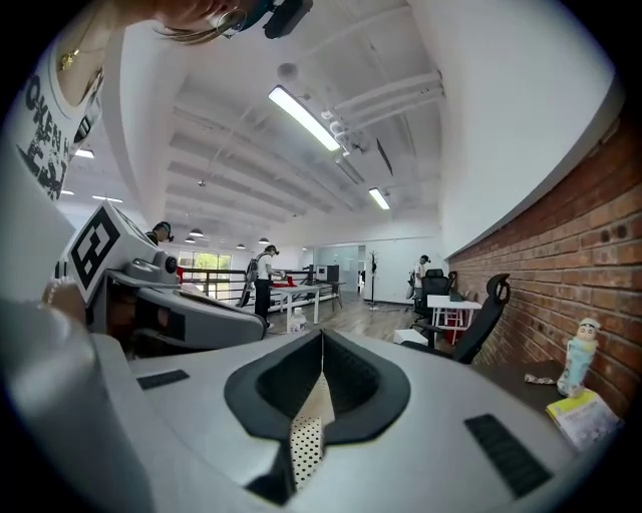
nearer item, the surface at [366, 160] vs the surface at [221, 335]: surface at [221, 335]
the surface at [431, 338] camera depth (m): 1.07
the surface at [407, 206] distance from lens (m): 4.41
